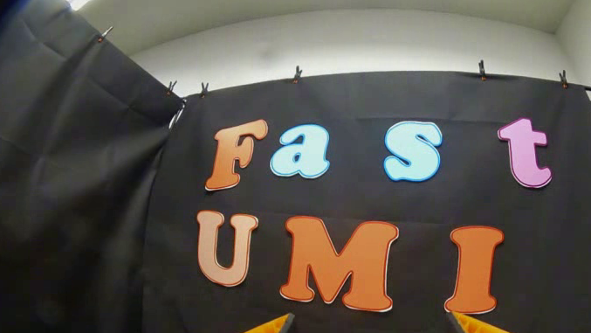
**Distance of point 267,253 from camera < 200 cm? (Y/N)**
Y.

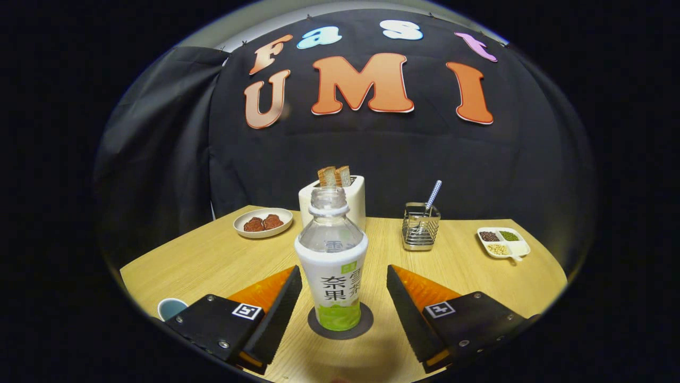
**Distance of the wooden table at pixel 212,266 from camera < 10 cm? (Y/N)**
N.

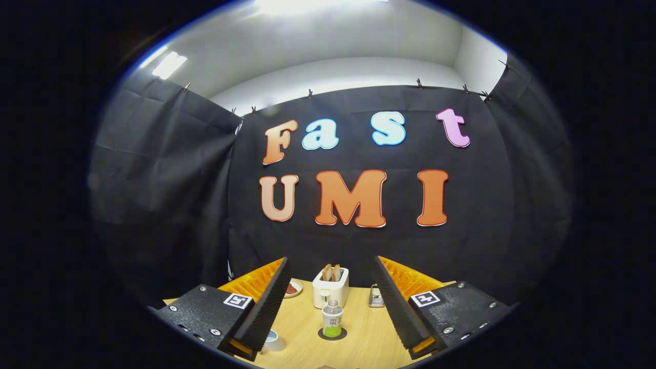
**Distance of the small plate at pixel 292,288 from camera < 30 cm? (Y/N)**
N.

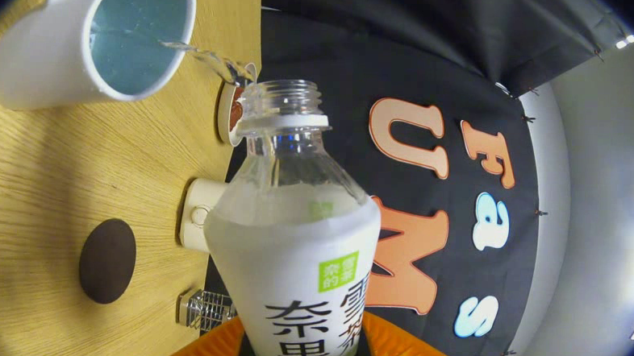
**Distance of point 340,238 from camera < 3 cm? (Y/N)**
N.

